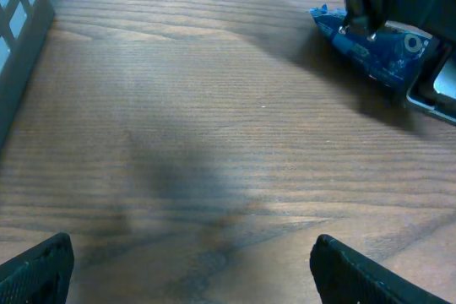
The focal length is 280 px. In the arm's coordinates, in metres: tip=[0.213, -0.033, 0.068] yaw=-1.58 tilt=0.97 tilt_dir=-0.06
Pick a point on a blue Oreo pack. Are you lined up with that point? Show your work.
Blue Oreo pack: at (386, 56)
Spot straight below the gripper: (177, 274)
Gap right in the image ≈ 0.176 m
Gap up in the image ≈ 0.174 m
Image right, in the arm's axes = (cos(yaw), sin(yaw)) = (cos(-1.58), sin(-1.58)) = (-0.009, -1.000)
Image up, in the arm's axes = (-sin(yaw), cos(yaw)) = (1.000, -0.009)
Move = gap right × image right + gap up × image up = 0.176 × (-0.009, -1.000) + 0.174 × (1.000, -0.009) = (0.172, -0.178) m
Goal = tip + move = (0.213, -0.033) + (0.172, -0.178) = (0.385, -0.211) m
Length of the move = √(0.172² + (-0.178)²) = 0.248 m
Lined up (within 0.02 m)? 0.248 ≥ 0.02, so no
